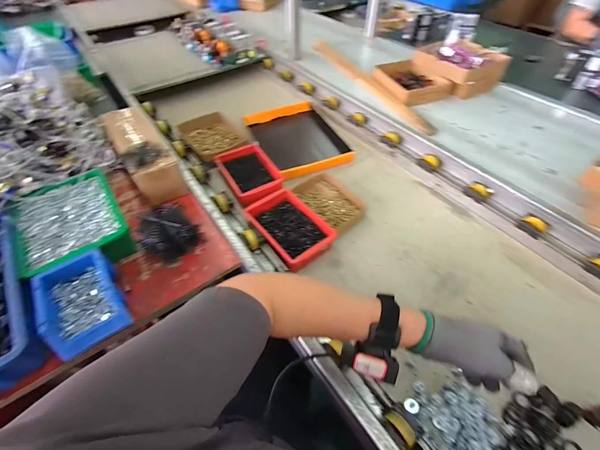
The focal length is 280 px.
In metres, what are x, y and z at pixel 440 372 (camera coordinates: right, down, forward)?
(0.256, 0.268, 0.516)

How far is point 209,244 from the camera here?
0.60m

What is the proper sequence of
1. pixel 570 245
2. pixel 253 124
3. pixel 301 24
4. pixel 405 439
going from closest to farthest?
1. pixel 405 439
2. pixel 570 245
3. pixel 253 124
4. pixel 301 24

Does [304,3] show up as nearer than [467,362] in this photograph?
No

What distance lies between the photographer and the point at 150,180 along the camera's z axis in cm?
63.3

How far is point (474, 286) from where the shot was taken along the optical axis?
611 millimetres

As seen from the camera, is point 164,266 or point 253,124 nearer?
point 164,266

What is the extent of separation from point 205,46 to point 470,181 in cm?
112.0

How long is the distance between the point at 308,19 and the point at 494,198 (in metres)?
0.97

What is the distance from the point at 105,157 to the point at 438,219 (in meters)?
0.81

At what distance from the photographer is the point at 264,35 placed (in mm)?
1462

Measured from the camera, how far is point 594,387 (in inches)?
19.87

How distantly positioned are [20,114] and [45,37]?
48.4cm

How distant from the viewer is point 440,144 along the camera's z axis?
822mm

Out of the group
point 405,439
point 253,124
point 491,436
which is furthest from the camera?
point 253,124

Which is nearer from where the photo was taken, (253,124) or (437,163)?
(437,163)

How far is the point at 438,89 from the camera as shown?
941mm

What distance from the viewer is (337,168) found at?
827mm

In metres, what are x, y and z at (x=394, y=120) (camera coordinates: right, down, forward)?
(0.304, -0.335, 0.909)

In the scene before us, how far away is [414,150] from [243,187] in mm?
514

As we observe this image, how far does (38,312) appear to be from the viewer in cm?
43.1

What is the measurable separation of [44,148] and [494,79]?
1292 millimetres

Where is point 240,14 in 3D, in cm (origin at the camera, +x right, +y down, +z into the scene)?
(-30.7, -107.9, 145.5)
